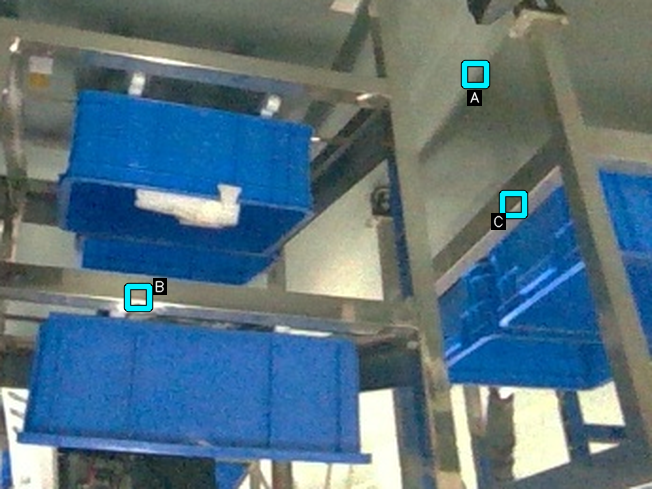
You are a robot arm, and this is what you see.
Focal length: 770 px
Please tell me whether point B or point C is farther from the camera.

Point C lies farther out.

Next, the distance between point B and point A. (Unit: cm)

About 101.7 cm, straight-line.

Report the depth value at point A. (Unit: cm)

Point A sits about 171.1 cm away.

